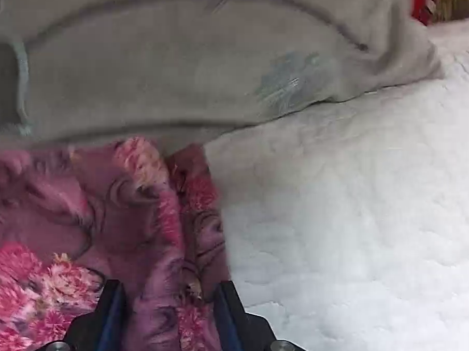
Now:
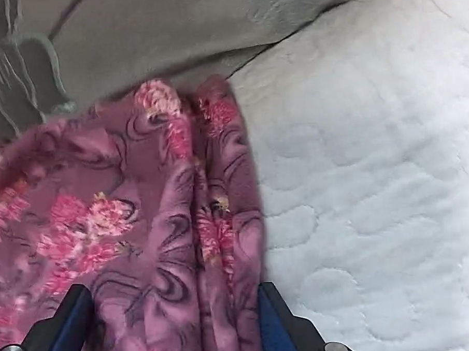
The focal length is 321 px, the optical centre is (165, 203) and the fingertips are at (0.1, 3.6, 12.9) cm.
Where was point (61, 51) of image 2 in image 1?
[35, 66]
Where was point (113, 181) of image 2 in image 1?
[80, 245]
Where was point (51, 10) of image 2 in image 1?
[41, 15]
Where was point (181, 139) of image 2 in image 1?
[173, 223]
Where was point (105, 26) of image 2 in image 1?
[99, 57]
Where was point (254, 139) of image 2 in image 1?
[226, 223]
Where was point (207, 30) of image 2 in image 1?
[205, 98]
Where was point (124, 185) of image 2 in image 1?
[91, 251]
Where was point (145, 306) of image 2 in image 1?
out of view
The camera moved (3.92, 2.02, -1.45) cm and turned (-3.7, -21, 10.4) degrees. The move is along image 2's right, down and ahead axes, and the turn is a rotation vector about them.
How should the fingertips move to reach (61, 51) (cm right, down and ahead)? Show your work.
In image 1: (35, 66)
Lens distortion: large, but it has little effect on this depth
Without the rotation = (35, 66) rotated by (3.7, 21, -10.4) degrees = (134, 68)
Shift in x = 134 − 61 = 73 px
Pixels from centre = 134 − 165 = -31 px
Depth = (focal length × move right − pixels from centre × move ahead) ÷ shift = (321 × 3.92 − (-31) × (-1.45)) ÷ 73 = (1258.32 − 44.95) ÷ 73 = 1213.37 ÷ 73 = 16.6 cm
Right of the camera ≈ -6.2 cm
Down from the camera ≈ -8.9 cm
Offset = (right, down, depth) − fingertips = (-6.2, -8.9, 16.6) − (0.1, 3.6, 12.9) = (-6.3, -12.5, 3.7) cm
Is that point where the fingertips would close? no
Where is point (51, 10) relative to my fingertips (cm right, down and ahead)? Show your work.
In image 1: (41, 15)
Lens distortion: large, but it has little effect on this depth
Without the rotation = (41, 15) rotated by (3.7, 21, -10.4) degrees = (130, 18)
Shift in x = 130 − 51 = 79 px
Pixels from centre = 130 − 165 = -35 px
Depth = (focal length × move right − pixels from centre × move ahead) ÷ shift = (321 × 3.92 − (-35) × (-1.45)) ÷ 79 = (1258.32 − 50.75) ÷ 79 = 1207.57 ÷ 79 = 15.3 cm
Right of the camera ≈ -6.6 cm
Down from the camera ≈ -11.2 cm
Offset = (right, down, depth) − fingertips = (-6.6, -11.2, 15.3) − (0.1, 3.6, 12.9) = (-6.7, -14.8, 2.4) cm
Is that point where the fingertips would close? no
